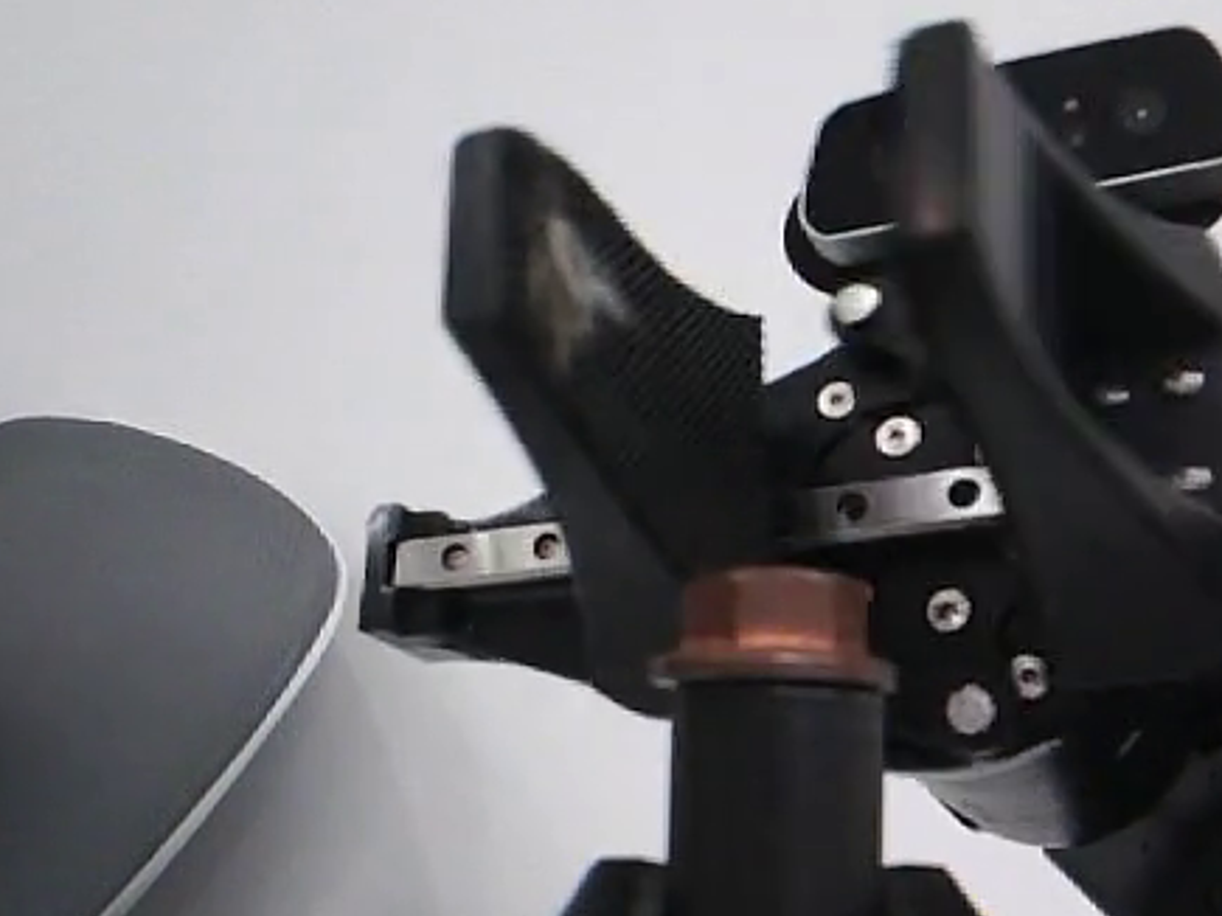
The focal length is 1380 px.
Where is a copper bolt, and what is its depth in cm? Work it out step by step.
Location: (773, 627)
Endpoints: (684, 625), (867, 628)
Apparent size = √((867 − 684)² + (628 − 625)²) = 183 px
Physical size ≈ 1.5 cm
Depth = focal length × physical size / apparent size = 1380 × 1.5 / 183 = 11.3 cm
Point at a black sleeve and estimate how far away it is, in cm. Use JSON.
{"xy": [768, 878], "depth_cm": 10.4}
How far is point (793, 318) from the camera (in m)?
0.753
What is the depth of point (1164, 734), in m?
0.237
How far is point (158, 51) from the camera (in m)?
0.965
